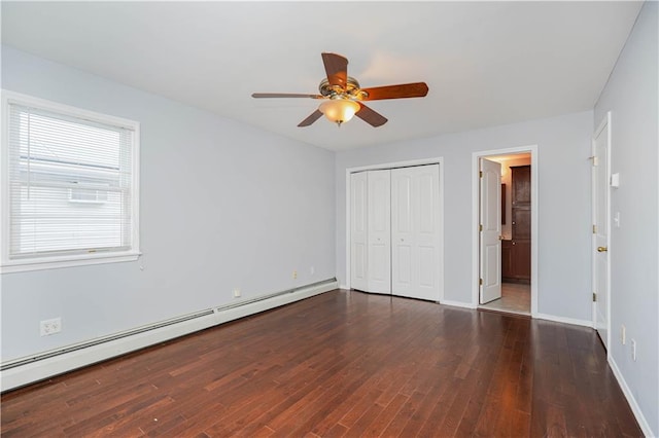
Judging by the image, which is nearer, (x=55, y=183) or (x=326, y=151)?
(x=55, y=183)

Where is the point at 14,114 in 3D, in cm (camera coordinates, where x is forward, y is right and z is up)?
(246, -239, 79)

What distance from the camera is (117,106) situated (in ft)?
9.87

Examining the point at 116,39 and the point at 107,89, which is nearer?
the point at 116,39

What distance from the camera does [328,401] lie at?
2.22m

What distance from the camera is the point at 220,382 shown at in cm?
249

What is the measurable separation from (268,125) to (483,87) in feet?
8.51

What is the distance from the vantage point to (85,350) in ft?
9.00

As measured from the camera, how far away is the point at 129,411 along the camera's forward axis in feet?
6.93

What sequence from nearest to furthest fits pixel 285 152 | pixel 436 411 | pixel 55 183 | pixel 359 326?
pixel 436 411
pixel 55 183
pixel 359 326
pixel 285 152

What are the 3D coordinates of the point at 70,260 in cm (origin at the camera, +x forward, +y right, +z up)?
(270, -216, -35)

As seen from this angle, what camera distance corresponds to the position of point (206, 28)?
2178 mm

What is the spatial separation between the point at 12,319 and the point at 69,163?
4.17ft

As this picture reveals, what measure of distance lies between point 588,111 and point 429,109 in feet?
6.12

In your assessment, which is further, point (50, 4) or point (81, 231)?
point (81, 231)

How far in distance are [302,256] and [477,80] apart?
3.40 meters

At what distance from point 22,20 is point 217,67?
122 centimetres

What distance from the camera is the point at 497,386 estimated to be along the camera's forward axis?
241 centimetres

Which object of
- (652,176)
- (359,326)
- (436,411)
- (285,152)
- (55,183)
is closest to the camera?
(652,176)

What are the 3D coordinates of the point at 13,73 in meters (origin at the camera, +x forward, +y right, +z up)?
(2.43, -2.37, 1.10)

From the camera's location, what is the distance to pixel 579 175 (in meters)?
3.80

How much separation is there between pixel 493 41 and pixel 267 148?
120 inches

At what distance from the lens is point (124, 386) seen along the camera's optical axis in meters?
2.44
